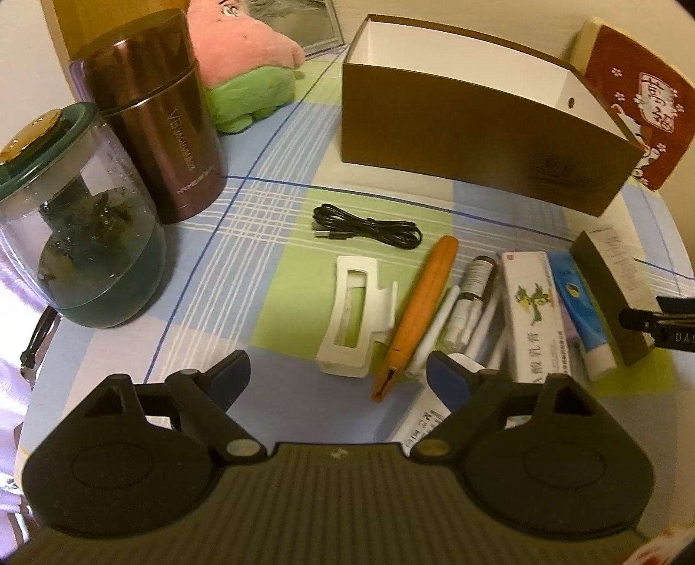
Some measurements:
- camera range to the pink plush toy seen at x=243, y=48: 28.5 cm.
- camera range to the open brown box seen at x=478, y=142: 28.0 cm.
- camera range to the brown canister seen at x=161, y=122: 21.0 cm.
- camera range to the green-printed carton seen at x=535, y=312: 19.4 cm.
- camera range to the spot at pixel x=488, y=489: 4.5 cm.
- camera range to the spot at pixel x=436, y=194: 31.8 cm.
